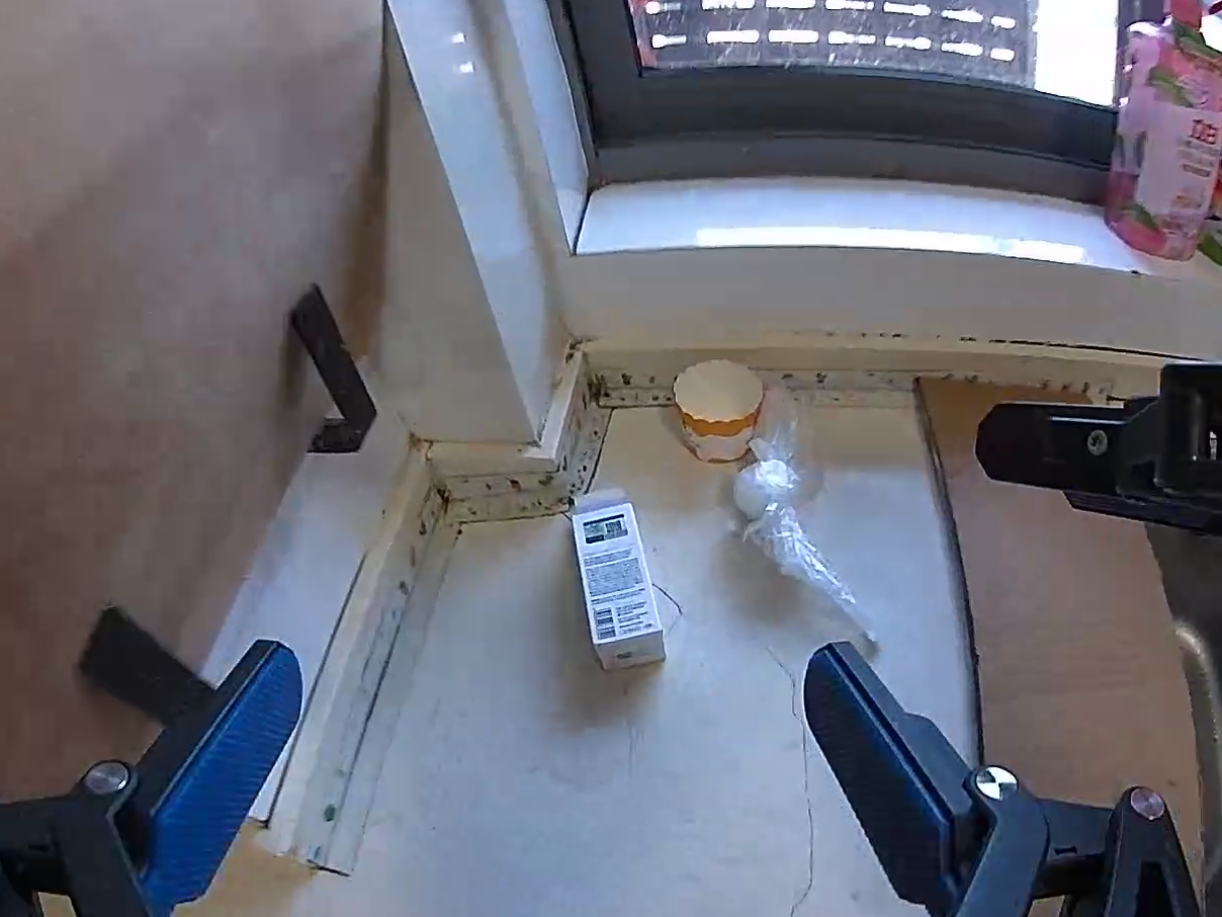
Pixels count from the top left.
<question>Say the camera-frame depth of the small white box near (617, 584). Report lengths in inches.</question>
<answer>12.7 in</answer>
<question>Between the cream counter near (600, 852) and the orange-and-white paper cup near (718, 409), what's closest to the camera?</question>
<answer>The cream counter</answer>
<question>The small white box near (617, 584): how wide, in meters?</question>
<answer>0.036 m</answer>
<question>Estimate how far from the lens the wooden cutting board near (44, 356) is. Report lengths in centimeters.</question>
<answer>9.9 cm</answer>
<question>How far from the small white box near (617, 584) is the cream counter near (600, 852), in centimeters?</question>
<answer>14.0 cm</answer>
